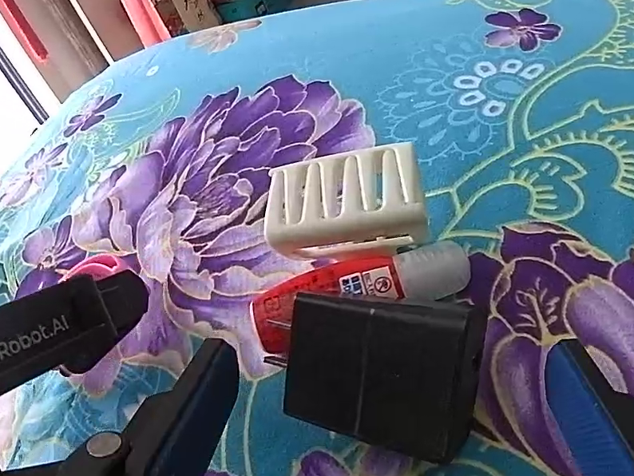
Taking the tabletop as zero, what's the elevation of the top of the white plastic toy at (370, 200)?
4.4 cm
